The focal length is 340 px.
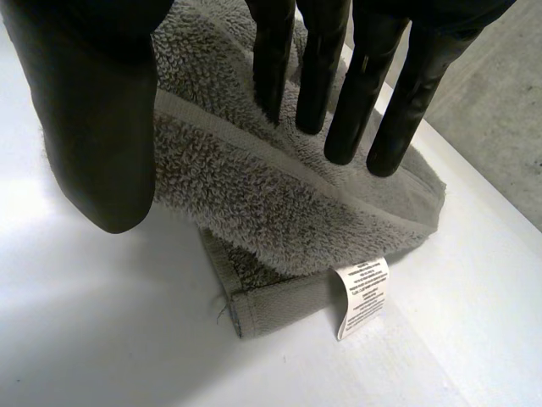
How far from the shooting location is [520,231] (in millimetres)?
541

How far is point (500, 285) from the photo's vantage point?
1.353 feet

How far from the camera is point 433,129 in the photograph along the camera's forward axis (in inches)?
26.83

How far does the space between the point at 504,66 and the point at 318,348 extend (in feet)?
2.048

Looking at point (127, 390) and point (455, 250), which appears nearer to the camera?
point (127, 390)

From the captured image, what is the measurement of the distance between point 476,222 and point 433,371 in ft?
0.910

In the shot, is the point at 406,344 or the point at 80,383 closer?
the point at 80,383

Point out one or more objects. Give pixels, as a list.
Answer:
- white label [362, 294]

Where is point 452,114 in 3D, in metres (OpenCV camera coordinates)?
(0.371, -0.173, 0.666)

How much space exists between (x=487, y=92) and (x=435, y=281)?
44.4 cm

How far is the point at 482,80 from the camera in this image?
0.625 metres

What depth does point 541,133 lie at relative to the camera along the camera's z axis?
574mm

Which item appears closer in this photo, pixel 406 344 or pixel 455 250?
pixel 406 344

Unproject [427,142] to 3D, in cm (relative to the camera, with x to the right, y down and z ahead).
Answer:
(29.6, -10.7, 61.7)

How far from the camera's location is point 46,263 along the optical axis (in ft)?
0.800

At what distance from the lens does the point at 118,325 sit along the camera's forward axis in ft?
0.773

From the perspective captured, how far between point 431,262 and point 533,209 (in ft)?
1.146

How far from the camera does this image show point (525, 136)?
0.589 meters
